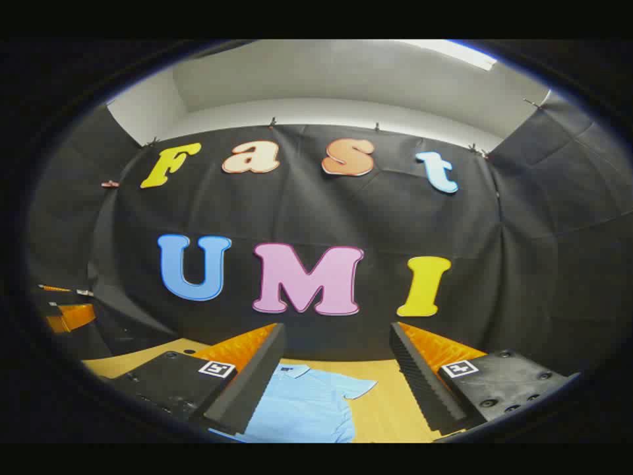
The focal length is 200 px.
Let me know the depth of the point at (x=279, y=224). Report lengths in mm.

684mm.

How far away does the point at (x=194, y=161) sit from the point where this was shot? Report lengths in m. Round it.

0.65m.

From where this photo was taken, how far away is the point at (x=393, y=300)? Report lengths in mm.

647mm.

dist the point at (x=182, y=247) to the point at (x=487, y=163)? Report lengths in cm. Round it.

151cm.

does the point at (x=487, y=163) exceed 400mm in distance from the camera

Yes.

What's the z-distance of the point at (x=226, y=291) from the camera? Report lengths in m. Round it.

0.69m.

